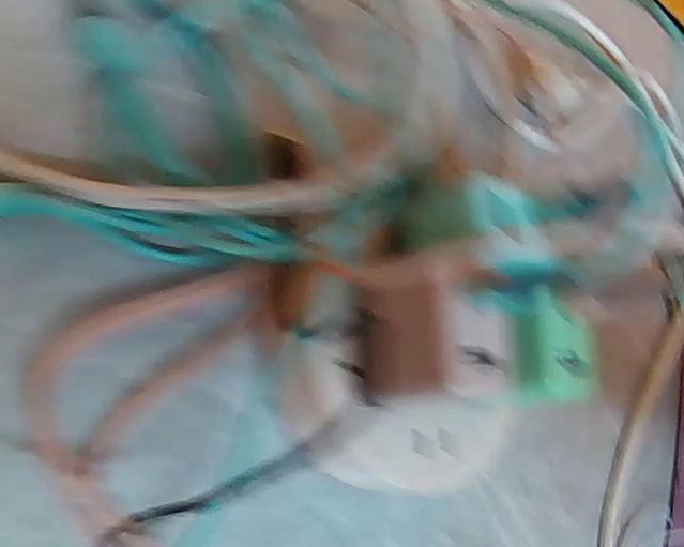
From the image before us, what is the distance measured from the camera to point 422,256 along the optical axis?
214 millimetres

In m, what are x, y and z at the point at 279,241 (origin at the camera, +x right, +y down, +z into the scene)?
(-0.021, -0.011, 0.249)

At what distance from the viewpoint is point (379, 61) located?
31.5 centimetres

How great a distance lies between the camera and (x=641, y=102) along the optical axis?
45.3cm

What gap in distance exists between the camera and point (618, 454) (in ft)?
1.18

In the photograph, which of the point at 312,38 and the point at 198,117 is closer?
the point at 198,117

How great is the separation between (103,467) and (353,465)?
0.267ft

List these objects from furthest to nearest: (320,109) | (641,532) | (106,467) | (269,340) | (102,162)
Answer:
(641,532), (320,109), (269,340), (102,162), (106,467)

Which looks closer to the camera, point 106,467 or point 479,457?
point 106,467

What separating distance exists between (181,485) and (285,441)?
4.2cm

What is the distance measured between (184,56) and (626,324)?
0.920ft

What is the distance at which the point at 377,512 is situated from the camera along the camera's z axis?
0.26m

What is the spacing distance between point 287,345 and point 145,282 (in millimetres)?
56

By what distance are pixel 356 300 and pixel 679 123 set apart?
0.37m

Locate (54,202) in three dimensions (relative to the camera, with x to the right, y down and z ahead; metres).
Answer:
(-0.087, -0.023, 0.205)

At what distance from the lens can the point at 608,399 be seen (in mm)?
365

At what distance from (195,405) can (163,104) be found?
106 millimetres

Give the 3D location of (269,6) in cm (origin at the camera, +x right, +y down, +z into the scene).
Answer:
(-3.0, -11.1, 28.4)

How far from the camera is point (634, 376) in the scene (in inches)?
15.11

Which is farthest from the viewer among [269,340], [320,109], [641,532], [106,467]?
[641,532]

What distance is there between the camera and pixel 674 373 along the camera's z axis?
1.360 feet

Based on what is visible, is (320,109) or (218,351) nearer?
(218,351)

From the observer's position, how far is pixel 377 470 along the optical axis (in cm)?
23.1
